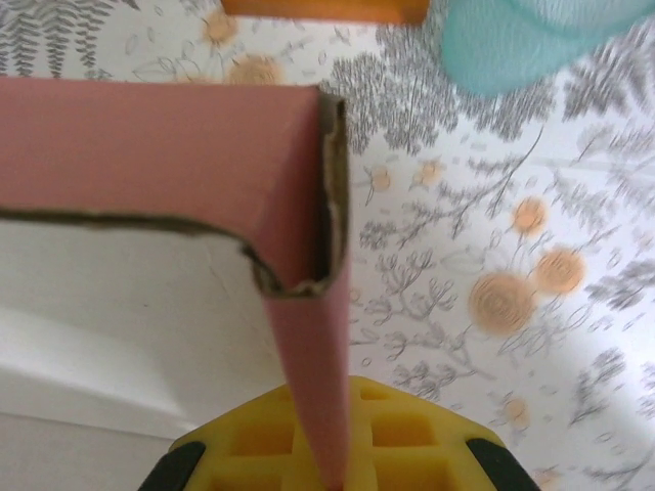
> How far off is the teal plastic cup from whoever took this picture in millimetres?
That's 178mm.
